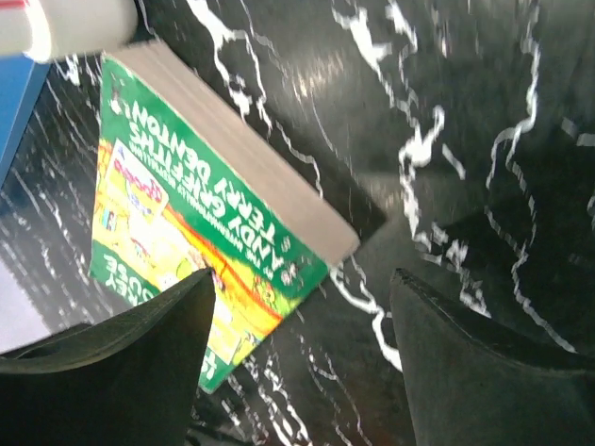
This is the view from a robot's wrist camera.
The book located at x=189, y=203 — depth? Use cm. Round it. Maybe 19 cm.
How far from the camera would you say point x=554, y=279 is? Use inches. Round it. It's 5 in away.
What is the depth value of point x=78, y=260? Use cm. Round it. The camera is 43 cm from point x=78, y=260.
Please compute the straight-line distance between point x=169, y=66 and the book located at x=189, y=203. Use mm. That's roughly 61 mm.
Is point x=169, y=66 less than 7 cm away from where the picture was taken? no
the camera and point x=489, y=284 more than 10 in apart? no
